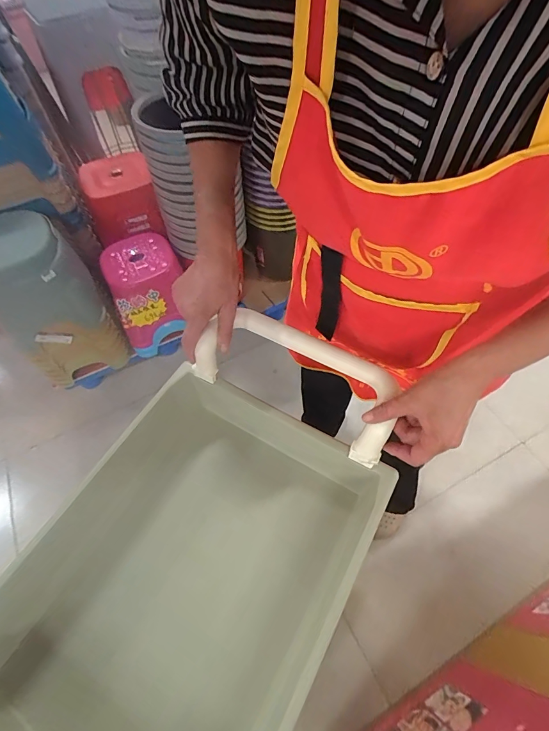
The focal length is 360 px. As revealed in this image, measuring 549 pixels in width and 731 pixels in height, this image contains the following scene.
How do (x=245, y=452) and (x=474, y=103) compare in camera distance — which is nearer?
(x=474, y=103)

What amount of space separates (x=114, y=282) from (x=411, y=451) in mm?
1054

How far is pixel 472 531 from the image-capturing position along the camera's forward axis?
1141 millimetres

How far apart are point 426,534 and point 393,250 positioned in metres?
1.12

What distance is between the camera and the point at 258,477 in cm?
53.5

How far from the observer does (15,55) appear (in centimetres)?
110.3

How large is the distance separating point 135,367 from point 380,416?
1286 millimetres

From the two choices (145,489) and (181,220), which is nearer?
(145,489)

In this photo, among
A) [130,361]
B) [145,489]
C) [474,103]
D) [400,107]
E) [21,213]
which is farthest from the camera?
[130,361]

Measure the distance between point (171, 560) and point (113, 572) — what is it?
2.91 inches

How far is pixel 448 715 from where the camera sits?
0.73 meters

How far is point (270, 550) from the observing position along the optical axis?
490mm

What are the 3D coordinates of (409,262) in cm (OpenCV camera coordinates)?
(11.2, -8.5, 30.0)

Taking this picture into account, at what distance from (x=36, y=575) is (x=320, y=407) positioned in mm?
828

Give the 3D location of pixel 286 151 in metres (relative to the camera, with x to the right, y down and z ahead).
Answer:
(0.010, -0.175, 0.296)

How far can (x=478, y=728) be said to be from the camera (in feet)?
2.10

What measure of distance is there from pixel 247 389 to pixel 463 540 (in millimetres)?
846

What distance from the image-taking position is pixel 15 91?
1.04m

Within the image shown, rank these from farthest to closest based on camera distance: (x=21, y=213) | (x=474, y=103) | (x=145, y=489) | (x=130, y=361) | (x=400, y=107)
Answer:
(x=130, y=361) > (x=21, y=213) > (x=145, y=489) > (x=400, y=107) > (x=474, y=103)

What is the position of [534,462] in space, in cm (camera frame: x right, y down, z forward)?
(89.7, 33.7, 125.5)

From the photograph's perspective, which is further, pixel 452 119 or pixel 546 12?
pixel 452 119

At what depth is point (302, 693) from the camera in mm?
335

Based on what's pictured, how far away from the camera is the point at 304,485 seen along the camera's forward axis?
52.7 centimetres
